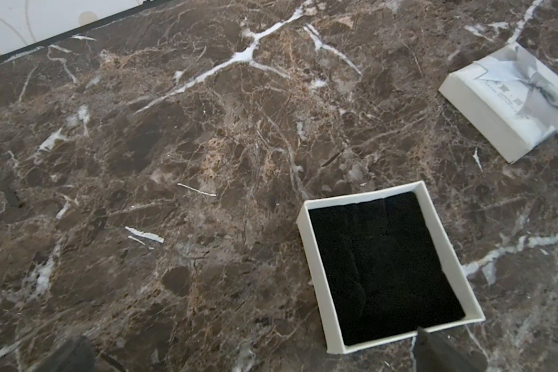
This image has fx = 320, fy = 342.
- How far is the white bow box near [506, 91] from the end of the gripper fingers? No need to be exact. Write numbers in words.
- Twenty-six centimetres
